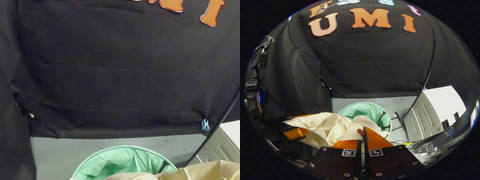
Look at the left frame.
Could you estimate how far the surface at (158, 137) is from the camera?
965 mm
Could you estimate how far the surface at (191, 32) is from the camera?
702 mm
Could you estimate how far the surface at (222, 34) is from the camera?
692 mm
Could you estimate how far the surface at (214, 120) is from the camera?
930 mm
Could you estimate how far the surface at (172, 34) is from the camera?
706 mm
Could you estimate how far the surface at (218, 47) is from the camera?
731 mm
